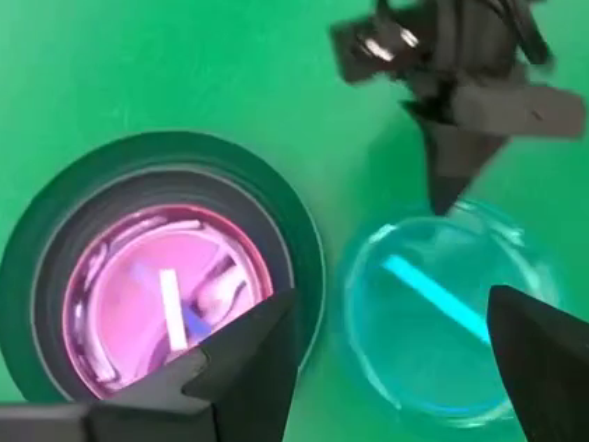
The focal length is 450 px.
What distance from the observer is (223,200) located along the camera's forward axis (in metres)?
0.358

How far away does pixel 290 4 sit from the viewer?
1.409ft

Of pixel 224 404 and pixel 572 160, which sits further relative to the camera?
pixel 572 160

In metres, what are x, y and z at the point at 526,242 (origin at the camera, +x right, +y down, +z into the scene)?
(0.194, 0.018, 0.357)

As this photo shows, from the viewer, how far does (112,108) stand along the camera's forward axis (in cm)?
42.1

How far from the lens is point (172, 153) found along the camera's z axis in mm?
375

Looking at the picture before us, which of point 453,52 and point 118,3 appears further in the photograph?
point 118,3

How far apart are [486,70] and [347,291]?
0.639ft

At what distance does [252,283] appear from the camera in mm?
343

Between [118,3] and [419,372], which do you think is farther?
[118,3]

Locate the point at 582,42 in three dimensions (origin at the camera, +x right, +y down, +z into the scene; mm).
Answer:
(268, -167, 394)

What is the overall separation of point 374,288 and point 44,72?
1.143 feet

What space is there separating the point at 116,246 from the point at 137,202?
0.038 metres

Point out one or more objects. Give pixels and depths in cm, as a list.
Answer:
- dark grey plate [28, 274]: 36.8 cm
- cyan plate [451, 326]: 34.5 cm

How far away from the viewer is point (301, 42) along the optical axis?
419 millimetres

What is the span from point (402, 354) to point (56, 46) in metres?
0.405

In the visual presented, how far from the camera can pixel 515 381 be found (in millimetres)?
85

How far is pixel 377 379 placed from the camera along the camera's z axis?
342 millimetres
